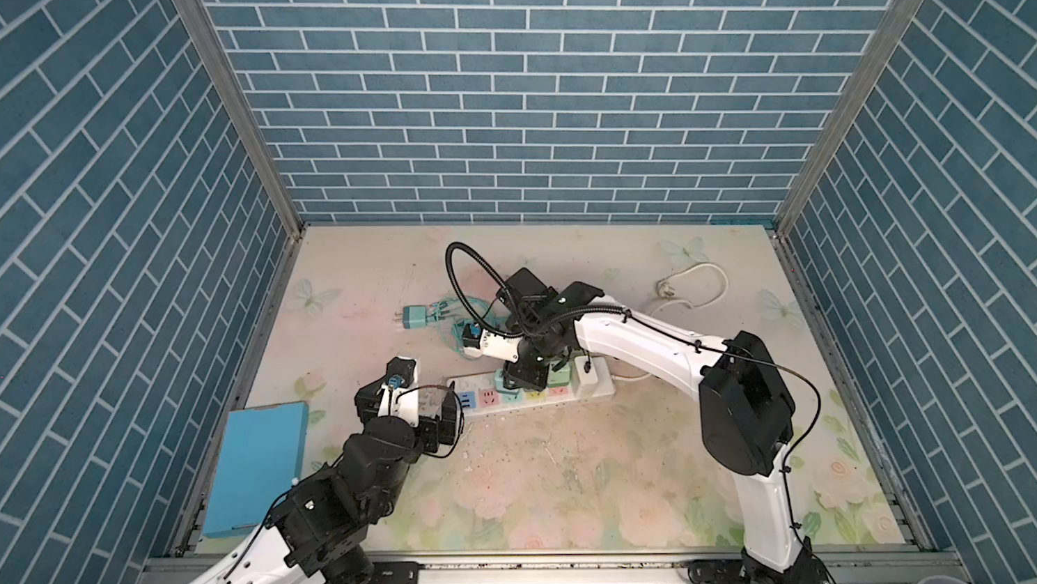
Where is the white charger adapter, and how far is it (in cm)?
(589, 382), 88.4 cm
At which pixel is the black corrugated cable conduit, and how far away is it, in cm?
(455, 244), 74.6 cm
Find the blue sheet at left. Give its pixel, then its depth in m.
(260, 458), 0.850 m
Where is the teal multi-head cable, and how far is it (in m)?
(464, 308), 0.781 m
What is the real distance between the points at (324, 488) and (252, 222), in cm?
71.8
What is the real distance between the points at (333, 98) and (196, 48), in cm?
23.8
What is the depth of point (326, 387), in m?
0.969
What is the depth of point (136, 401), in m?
0.761
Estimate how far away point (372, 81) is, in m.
0.992
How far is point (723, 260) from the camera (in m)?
1.186
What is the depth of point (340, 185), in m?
1.190
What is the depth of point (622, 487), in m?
0.852
